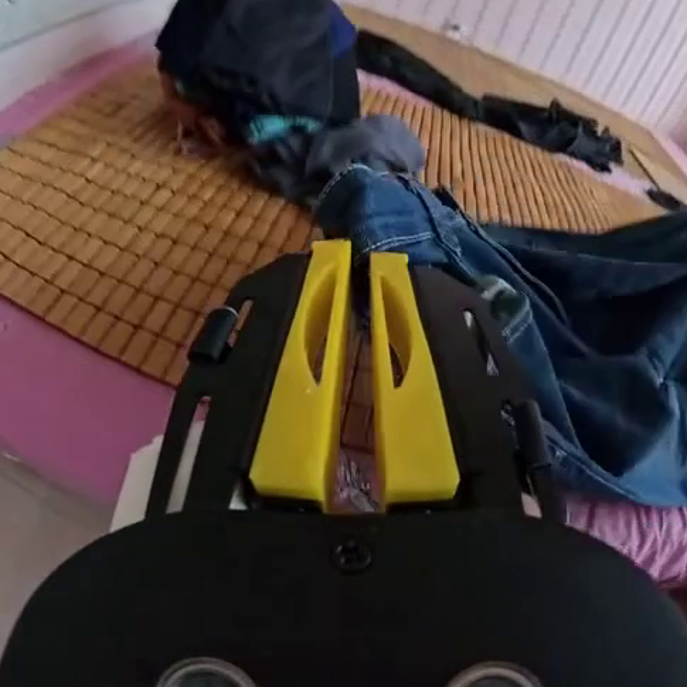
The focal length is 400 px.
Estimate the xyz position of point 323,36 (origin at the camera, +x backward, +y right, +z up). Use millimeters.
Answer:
(-439, -34, 416)

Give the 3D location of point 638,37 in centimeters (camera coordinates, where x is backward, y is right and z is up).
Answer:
(-107.1, 129.8, 124.1)

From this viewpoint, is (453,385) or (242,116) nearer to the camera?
(453,385)

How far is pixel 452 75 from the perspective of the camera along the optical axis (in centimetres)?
94.2

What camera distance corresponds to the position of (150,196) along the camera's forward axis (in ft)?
1.373

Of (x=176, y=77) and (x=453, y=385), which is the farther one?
(x=176, y=77)

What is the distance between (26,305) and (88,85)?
1.483ft

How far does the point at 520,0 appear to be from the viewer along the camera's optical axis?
111.3 centimetres

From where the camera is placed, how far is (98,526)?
0.852 ft

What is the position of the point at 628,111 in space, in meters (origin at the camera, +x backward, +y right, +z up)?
(-1.362, 1.367, 1.023)

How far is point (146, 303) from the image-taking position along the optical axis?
0.350m

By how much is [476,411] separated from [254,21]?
48.7 cm

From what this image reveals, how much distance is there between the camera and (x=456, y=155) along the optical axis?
0.653 m

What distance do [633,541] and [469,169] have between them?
609 mm

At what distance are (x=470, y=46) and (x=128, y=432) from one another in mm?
1736

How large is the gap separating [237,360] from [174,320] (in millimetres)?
295

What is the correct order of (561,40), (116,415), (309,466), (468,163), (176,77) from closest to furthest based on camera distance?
(309,466)
(116,415)
(176,77)
(468,163)
(561,40)

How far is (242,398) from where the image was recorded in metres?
0.079

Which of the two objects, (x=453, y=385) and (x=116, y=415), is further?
(x=116, y=415)

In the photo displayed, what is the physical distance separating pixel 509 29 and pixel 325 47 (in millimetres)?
1392

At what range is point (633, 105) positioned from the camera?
133.3cm

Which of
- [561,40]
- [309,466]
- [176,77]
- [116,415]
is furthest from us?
[561,40]

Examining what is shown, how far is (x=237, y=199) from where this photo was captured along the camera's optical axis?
449 millimetres
